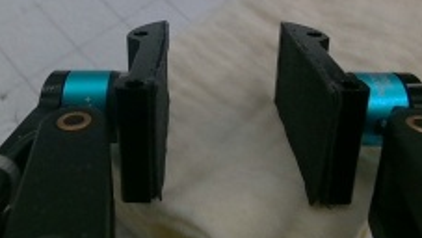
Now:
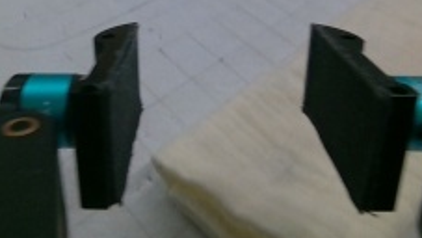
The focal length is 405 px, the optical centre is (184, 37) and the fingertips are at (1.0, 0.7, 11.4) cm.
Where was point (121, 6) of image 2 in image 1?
out of view
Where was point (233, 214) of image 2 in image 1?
[168, 213]
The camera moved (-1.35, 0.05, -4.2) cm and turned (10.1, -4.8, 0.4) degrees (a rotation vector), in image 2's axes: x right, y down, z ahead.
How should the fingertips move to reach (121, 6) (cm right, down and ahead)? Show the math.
Same point in image 1: out of view, so can't triangulate
Estimated depth ~ 22.3 cm
Right of the camera = (x - centre x) * depth / focal length = (121 - 184) * 22.3 / 405 = -3.5 cm
Down from the camera = (y - centre y) * depth / focal length = (6 - 37) * 22.3 / 405 = -1.7 cm
Offset = (right, down, depth) - fingertips = (-3.5, -1.7, 22.3) - (1.0, 0.7, 11.4) = (-4.5, -2.4, 10.9) cm
Between the fingers? no
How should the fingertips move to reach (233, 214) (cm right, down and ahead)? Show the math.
Same point in image 1: (168, 213)
Lens distortion: small
Without the rotation = (168, 213) rotated by (-10.1, 4.8, -0.4) degrees = (204, 306)
Parallax in y = 306 - 214 = 92 px
Pixels from centre = 306 - 37 = 269 px
Depth = (focal length * move down - pixels from centre * move ahead) / parallax = (405 * 0.05 - 269 * (-4.2)) / 92 = (20.25 - (-1129.8)) / 92 = 1150.05 / 92 = 12.5 cm
Right of the camera = (x - centre x) * depth / focal length = (233 - 184) * 12.5 / 405 = 1.5 cm
Down from the camera = (y - centre y) * depth / focal length = (214 - 37) * 12.5 / 405 = 5.5 cm
Offset = (right, down, depth) - fingertips = (1.5, 5.5, 12.5) - (1.0, 0.7, 11.4) = (0.5, 4.8, 1.1) cm
Between the fingers? no
